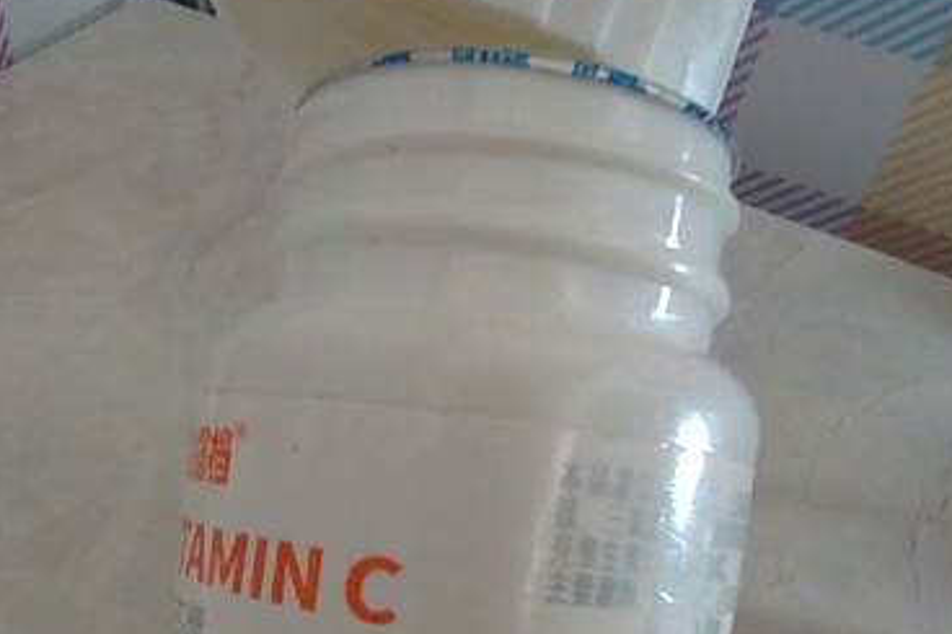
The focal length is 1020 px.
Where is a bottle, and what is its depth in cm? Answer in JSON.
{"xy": [466, 508], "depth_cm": 6.4}
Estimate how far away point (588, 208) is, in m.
0.066
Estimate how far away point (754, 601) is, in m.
0.370
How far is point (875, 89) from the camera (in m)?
0.566
